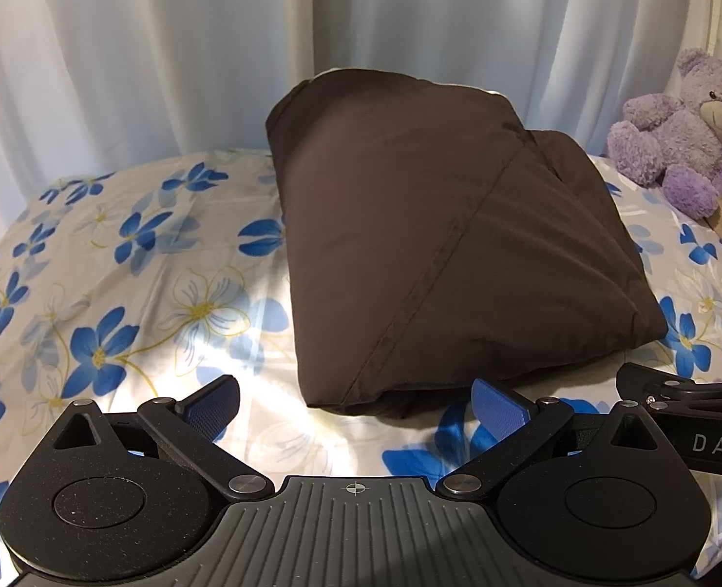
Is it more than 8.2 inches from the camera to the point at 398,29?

Yep.

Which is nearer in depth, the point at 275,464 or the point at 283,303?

The point at 275,464.

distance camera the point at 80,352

10.7 inches.

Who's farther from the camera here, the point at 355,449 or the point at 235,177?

The point at 235,177.

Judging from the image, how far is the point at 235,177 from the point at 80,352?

12.0 inches.

